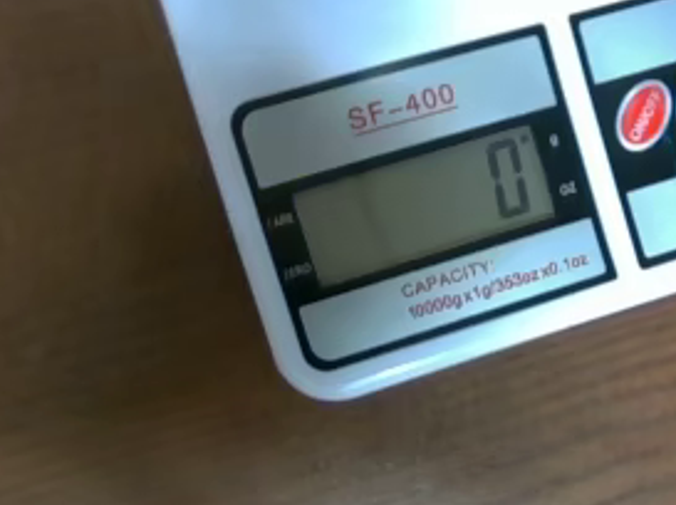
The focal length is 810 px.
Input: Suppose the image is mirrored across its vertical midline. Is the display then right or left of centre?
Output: left
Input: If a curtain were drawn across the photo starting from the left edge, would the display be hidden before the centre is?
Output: no
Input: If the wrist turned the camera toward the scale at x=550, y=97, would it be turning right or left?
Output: right
